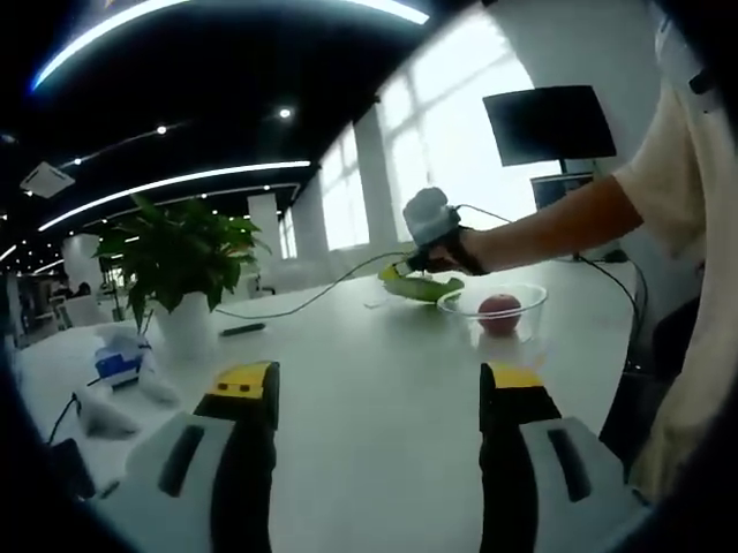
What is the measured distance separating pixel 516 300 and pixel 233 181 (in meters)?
5.27

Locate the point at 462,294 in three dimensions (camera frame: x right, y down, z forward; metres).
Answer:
(0.146, 0.052, 0.396)

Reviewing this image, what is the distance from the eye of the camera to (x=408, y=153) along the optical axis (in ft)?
7.11

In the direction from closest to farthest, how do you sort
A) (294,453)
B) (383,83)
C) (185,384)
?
(294,453) < (185,384) < (383,83)

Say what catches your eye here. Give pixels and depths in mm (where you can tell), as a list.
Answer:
- green lid (424, 289)
- white table (369, 369): 306 mm
- black remote (242, 330): 499 mm
- dark monitor (548, 125): 756 mm
- clear bowl-shaped container (513, 302)
- potted plant (179, 259): 281 mm

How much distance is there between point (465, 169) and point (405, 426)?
181.8cm

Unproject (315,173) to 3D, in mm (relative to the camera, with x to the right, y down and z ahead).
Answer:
(-1237, -1806, 4529)

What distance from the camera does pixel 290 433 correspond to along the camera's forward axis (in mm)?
180

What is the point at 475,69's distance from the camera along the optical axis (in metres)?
1.29

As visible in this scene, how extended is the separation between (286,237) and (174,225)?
575.4cm

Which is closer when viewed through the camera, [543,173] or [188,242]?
[188,242]

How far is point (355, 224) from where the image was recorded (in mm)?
3364

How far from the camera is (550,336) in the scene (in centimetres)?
27.1

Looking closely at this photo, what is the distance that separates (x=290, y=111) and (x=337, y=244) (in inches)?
89.45

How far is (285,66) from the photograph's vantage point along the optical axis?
69.30 inches

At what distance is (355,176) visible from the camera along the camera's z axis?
315.4cm

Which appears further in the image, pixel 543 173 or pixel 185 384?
pixel 543 173

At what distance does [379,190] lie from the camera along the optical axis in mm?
2680
